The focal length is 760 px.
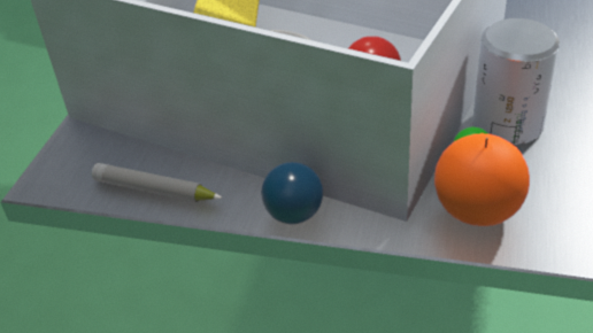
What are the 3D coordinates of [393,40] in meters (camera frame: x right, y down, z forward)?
(0.119, -0.154, 0.926)

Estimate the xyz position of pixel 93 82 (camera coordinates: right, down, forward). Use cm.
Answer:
(-20.8, -8.7, 79.3)

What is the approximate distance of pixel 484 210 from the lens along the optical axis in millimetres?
647

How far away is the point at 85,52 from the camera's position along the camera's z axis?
76.9 centimetres

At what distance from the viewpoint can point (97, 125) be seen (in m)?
0.84

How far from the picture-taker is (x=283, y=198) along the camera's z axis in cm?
67.1

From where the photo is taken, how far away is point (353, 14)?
0.95 meters

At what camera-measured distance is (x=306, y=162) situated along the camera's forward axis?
715mm

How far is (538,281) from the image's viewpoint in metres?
0.65

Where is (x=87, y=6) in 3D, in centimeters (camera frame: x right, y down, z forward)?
(-19.6, -15.1, 72.4)

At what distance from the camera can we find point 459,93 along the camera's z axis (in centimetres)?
75.4

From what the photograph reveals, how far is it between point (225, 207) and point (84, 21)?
22.5 centimetres

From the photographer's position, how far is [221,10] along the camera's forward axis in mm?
852

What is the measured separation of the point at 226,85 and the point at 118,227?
0.18m
